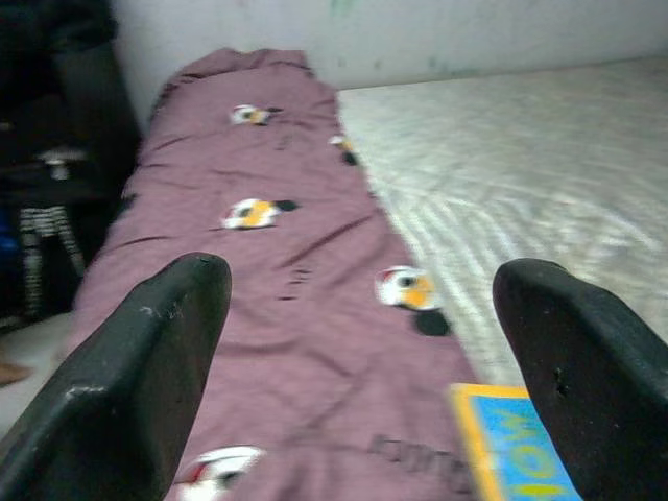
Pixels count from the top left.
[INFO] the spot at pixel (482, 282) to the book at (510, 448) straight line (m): 0.261
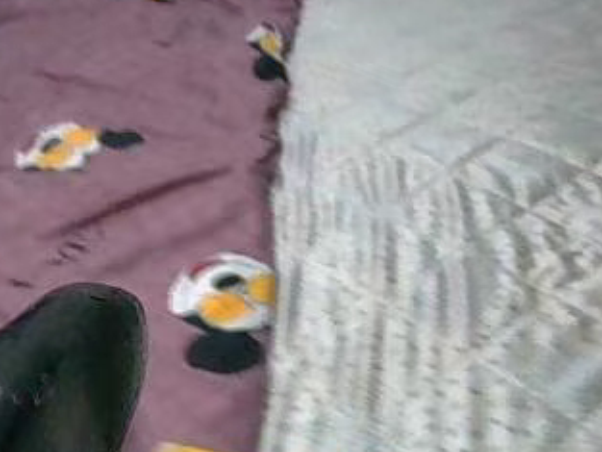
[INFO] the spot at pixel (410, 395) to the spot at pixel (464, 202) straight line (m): 0.243
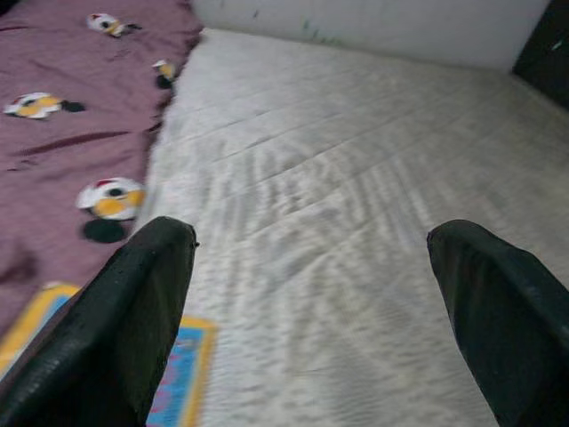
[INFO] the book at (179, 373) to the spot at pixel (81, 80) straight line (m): 0.687
